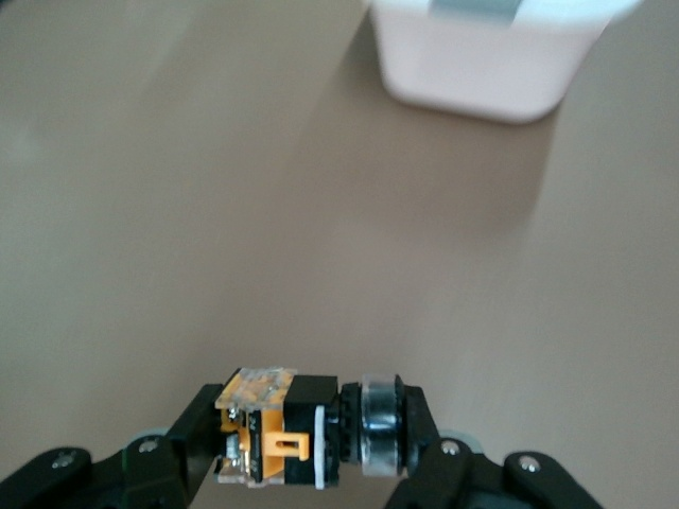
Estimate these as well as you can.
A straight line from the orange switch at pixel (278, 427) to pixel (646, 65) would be 21.6 inches long.
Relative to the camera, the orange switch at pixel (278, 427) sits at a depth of 5.4 inches.
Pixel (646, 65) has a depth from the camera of 17.8 inches.
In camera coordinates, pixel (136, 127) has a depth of 20.5 inches.
